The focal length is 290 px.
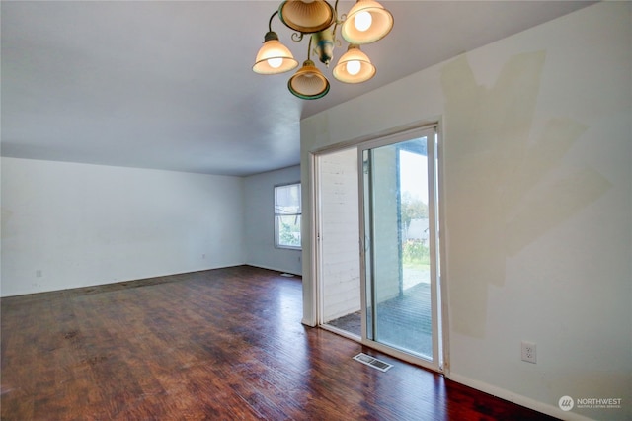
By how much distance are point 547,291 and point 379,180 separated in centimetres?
157

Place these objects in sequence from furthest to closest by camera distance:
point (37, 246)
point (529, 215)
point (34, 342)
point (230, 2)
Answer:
point (37, 246) > point (34, 342) > point (529, 215) > point (230, 2)

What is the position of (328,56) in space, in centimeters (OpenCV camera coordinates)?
(5, -68, 128)

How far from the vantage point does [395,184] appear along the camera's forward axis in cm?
275

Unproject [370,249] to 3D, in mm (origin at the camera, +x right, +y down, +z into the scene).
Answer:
(555, 395, 2910)

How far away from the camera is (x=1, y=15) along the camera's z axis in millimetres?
1657

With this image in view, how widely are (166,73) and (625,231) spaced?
332 centimetres

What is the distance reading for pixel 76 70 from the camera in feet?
7.55

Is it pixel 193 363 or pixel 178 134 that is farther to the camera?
pixel 178 134

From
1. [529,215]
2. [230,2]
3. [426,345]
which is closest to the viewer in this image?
[230,2]

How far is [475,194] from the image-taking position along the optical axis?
2.15 metres

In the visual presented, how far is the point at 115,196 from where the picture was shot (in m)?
6.24

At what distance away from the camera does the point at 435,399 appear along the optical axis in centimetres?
201

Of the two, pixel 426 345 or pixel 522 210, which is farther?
pixel 426 345

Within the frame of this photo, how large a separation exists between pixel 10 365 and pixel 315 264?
3.01m

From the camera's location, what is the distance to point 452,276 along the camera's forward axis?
2.24 meters

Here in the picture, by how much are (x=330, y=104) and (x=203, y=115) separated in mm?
1479

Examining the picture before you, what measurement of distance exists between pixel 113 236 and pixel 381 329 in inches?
240

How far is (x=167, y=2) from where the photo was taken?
1.59 meters

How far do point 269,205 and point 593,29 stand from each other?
6542 mm

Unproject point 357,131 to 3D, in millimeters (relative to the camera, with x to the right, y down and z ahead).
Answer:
(428, -800, 2930)

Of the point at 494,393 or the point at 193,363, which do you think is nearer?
the point at 494,393

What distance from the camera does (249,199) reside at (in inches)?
322
